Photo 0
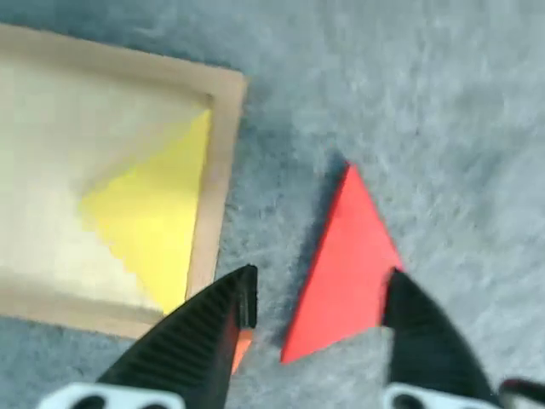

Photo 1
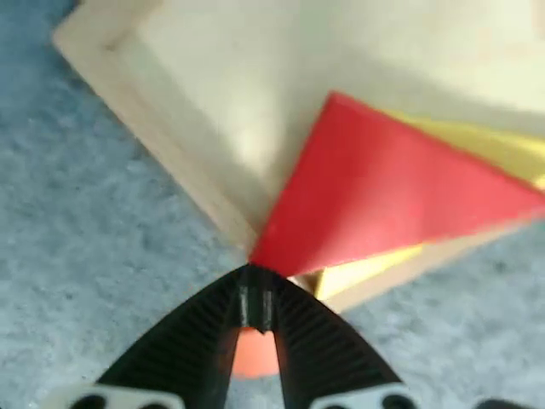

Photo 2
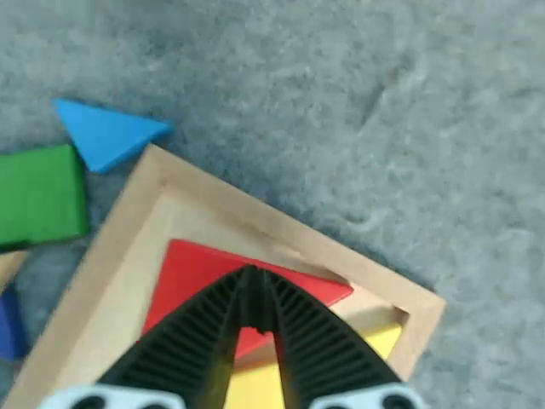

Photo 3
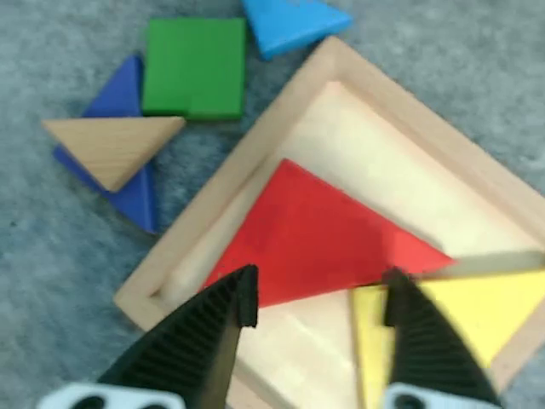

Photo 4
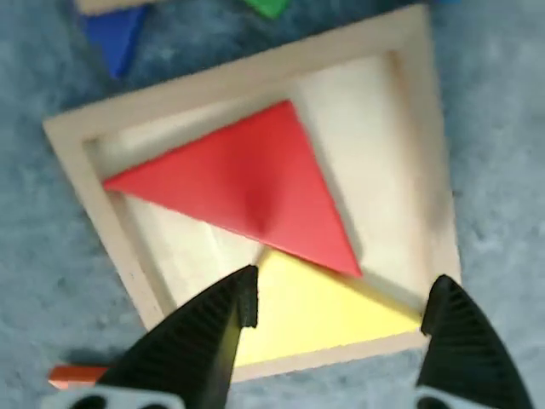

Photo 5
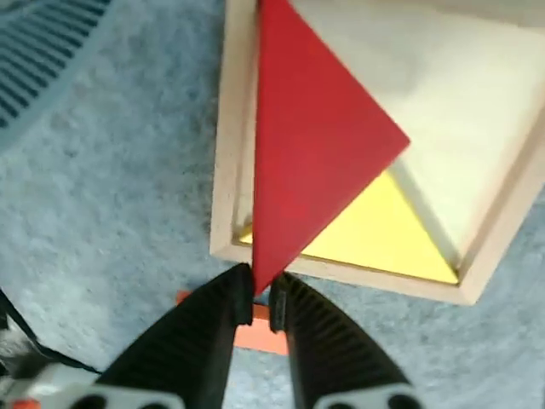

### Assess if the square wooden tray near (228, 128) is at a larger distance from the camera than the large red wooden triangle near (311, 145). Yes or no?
Yes.

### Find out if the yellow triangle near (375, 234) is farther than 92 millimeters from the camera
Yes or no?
Yes.

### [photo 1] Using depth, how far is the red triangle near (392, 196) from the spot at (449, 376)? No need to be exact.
101 millimeters.

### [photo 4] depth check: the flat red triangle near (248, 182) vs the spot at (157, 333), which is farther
The flat red triangle near (248, 182).

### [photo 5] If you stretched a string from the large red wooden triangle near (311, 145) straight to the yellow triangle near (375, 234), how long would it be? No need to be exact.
73 millimeters.

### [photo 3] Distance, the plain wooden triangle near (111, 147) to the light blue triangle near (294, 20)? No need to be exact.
77 millimeters.

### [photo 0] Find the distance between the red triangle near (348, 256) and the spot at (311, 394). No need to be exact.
74 millimeters.

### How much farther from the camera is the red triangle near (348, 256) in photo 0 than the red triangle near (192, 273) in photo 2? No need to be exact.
24 millimeters.

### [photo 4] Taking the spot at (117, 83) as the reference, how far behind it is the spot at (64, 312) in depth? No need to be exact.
33 millimeters.

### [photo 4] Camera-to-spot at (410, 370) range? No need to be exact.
169 millimeters.

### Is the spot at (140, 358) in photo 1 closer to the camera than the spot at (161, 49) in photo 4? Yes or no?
Yes.

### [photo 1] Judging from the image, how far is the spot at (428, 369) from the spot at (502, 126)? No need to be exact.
104 millimeters.

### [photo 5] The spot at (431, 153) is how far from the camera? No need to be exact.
148 millimeters.

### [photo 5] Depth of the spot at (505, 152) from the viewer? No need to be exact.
144 millimeters.

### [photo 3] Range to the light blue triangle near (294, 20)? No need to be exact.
136 millimeters.

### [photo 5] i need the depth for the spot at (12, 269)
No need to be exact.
203 millimeters.

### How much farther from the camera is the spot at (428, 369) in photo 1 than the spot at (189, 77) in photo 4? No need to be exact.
45 millimeters.

